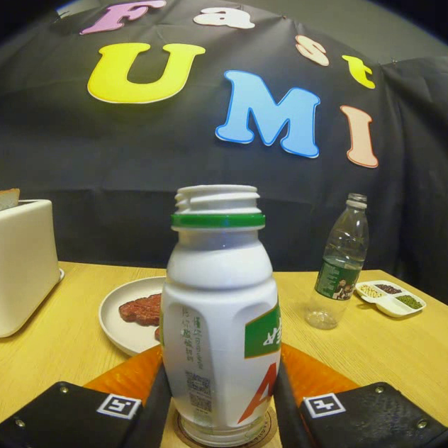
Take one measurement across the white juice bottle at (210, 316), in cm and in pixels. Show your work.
Real size ≈ 4.9 cm
Edges: (161, 316), (280, 316)
Apparent size = 280 − 161 = 119 px
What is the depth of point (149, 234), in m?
0.521
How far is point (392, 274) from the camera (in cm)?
89.9
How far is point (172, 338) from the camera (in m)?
0.089
